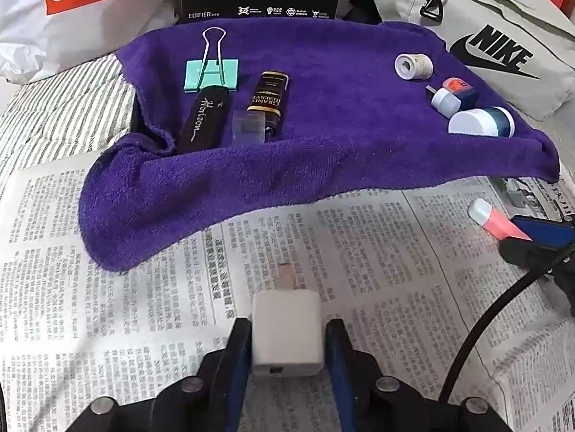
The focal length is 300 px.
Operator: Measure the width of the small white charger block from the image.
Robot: About 26 mm
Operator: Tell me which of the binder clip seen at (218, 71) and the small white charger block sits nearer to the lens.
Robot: The small white charger block
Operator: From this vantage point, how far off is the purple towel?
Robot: About 226 mm
